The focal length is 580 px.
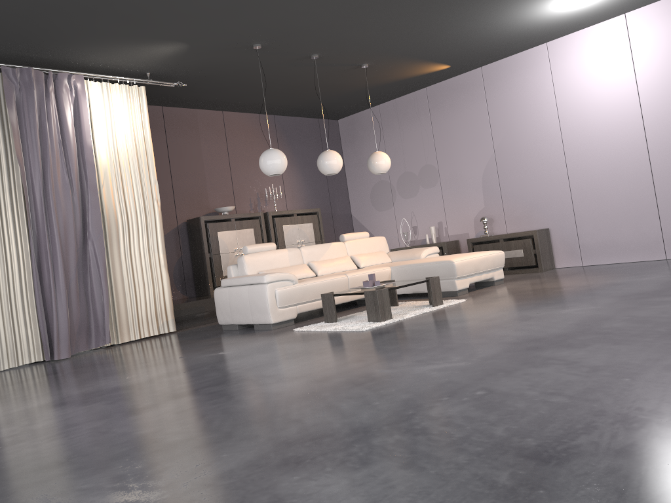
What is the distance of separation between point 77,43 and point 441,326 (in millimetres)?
4343

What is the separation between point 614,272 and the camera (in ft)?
20.5

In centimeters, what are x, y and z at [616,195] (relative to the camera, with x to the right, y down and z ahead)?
(350, -34, 722)

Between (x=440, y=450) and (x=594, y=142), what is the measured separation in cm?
652

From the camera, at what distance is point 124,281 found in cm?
625

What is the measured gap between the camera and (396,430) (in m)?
2.07

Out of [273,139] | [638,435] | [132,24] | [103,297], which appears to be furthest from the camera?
[273,139]

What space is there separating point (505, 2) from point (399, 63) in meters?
1.84

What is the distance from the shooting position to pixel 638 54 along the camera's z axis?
6.94 metres

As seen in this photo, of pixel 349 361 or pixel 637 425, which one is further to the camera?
pixel 349 361

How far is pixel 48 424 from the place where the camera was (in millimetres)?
2933

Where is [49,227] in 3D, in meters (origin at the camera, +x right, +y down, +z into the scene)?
(-2.79, 0.05, 5.65)

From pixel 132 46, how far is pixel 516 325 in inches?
180

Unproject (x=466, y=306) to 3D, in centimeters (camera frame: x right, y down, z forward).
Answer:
(118, 75, 524)

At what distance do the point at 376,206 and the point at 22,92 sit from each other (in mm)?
5876

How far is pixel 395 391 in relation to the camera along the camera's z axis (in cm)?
261

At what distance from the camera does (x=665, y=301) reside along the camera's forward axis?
3.98 meters

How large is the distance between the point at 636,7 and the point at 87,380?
7.01 metres

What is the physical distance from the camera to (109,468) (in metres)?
2.10

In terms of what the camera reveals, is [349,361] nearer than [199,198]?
Yes

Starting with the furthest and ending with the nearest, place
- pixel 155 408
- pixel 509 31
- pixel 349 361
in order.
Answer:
pixel 509 31, pixel 349 361, pixel 155 408

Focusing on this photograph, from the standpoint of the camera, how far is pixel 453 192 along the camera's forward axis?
29.2 feet

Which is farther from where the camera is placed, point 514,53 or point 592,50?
point 514,53
